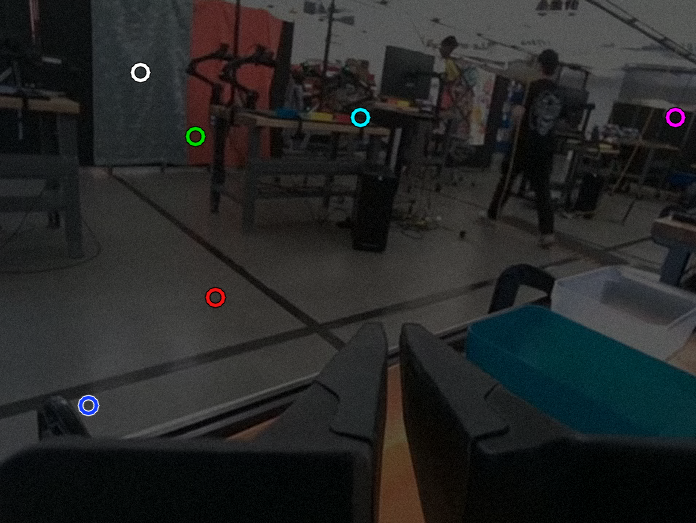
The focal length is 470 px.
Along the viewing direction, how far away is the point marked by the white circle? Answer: around 4.72 m
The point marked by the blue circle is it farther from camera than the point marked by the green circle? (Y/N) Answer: N
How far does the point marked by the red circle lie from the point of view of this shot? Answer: around 2.53 m
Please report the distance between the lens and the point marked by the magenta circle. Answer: around 4.96 m
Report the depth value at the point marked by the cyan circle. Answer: around 4.23 m
